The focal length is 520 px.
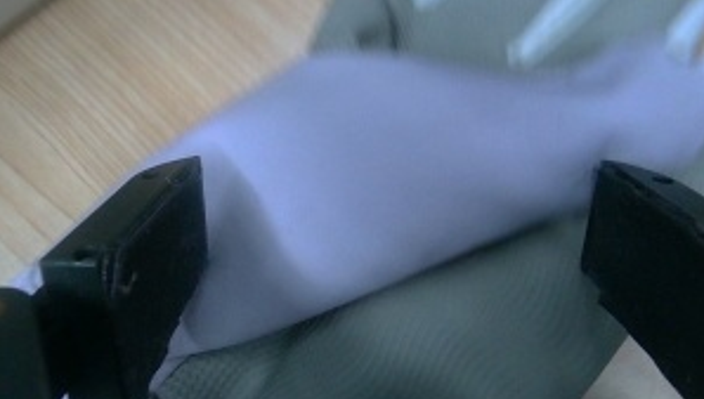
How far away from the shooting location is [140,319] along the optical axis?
0.236 feet

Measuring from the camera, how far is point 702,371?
0.070 metres

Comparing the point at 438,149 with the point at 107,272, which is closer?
the point at 107,272

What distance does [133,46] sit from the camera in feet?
0.490

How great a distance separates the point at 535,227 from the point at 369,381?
47 millimetres

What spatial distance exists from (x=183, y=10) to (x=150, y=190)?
0.302 feet

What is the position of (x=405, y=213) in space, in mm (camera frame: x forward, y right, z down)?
(101, 10, 3)

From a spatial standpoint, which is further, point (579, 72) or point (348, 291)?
point (579, 72)

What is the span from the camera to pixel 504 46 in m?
0.136

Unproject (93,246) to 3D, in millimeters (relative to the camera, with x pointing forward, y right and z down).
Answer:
(65, -33, 6)

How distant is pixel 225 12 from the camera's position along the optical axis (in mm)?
152

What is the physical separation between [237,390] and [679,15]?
0.144 metres

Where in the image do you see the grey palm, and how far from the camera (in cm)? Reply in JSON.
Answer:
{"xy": [412, 355], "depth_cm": 10.0}

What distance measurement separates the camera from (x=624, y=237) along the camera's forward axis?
0.087m

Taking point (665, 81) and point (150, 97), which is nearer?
point (665, 81)

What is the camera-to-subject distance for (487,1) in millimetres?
142

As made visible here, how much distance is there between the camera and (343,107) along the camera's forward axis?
0.359 feet

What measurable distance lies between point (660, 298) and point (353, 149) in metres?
0.058
